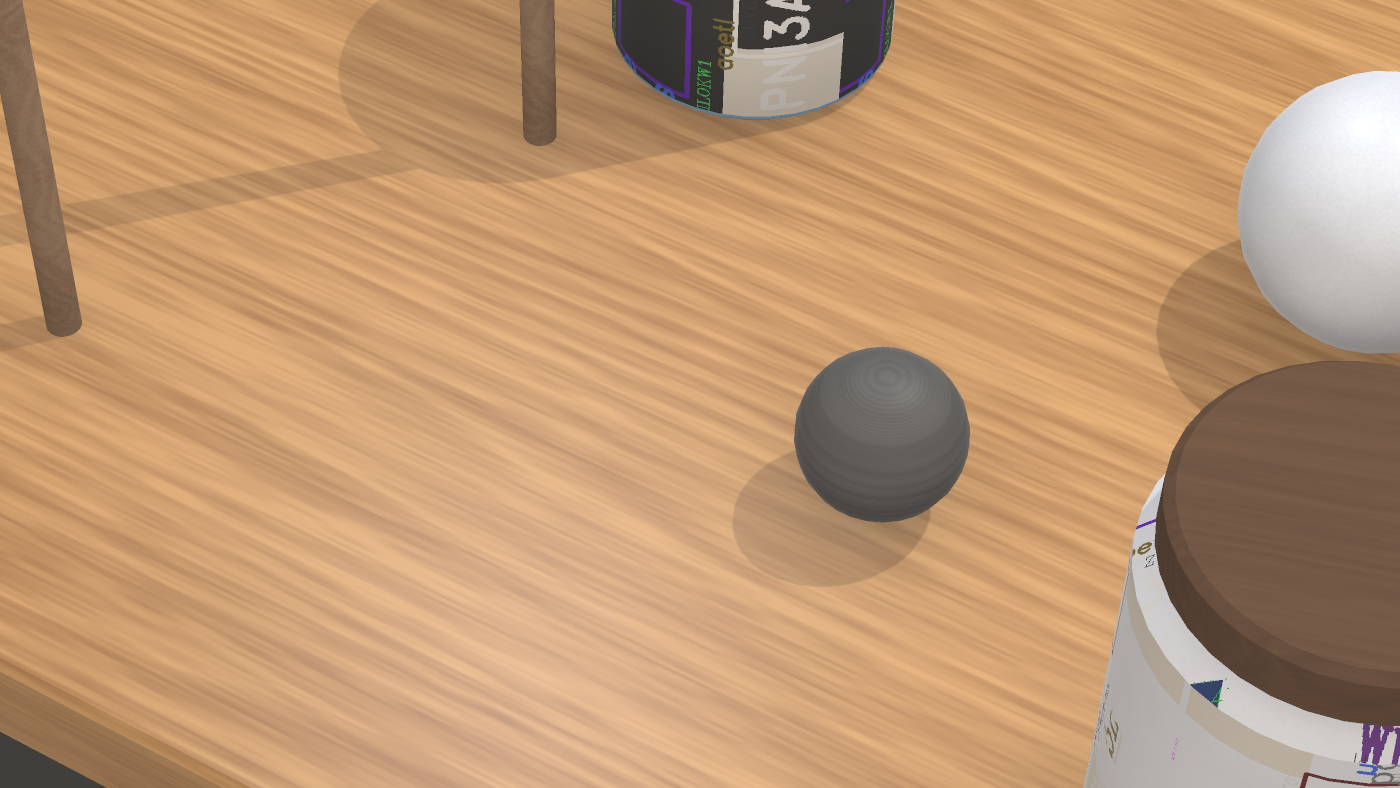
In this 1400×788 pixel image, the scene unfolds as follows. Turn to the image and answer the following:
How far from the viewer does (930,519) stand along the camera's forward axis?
2.353 ft

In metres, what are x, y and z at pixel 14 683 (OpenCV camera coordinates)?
(-0.151, 0.064, 0.686)

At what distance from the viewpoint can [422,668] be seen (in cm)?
68.6

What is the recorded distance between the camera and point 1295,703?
1.784ft

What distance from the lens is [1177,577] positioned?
0.553 m

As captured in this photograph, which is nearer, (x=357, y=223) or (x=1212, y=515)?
(x=1212, y=515)

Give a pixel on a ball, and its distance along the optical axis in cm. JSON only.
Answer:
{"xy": [882, 434], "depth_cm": 68.8}

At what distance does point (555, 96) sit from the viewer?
788 millimetres

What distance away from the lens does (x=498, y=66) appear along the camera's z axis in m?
0.815

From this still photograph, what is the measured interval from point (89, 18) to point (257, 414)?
0.149 m

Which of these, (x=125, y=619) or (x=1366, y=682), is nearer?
(x=1366, y=682)

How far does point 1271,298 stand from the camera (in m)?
0.736

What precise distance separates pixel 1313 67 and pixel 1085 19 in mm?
61

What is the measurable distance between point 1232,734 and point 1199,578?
0.030 metres

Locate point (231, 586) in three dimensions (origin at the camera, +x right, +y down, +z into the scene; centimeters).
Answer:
(-10.5, 4.3, 70.0)

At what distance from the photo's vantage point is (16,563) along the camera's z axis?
0.703 metres

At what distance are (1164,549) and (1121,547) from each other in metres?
0.155

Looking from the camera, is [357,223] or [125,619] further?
[357,223]
